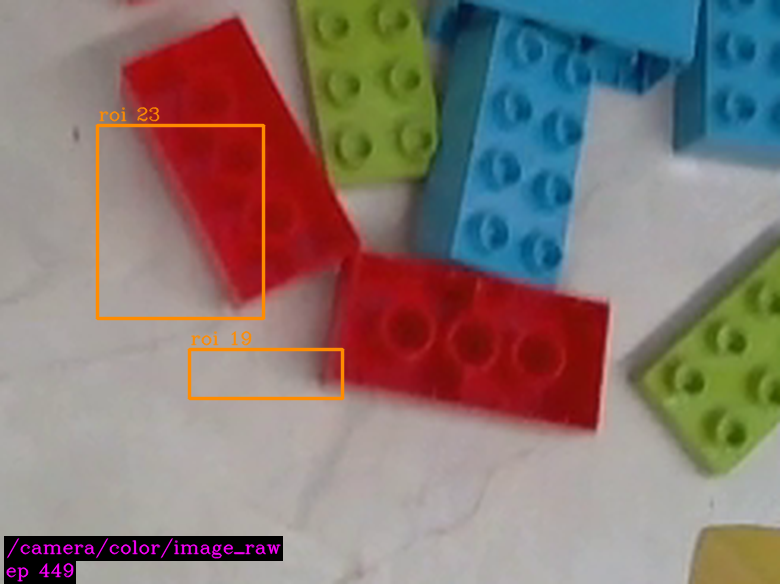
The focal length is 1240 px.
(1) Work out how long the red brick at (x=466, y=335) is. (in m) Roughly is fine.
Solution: 0.07 metres.
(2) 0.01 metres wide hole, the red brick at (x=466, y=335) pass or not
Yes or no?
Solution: No.
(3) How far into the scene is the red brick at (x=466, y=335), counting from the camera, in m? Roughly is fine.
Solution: 0.29 metres.
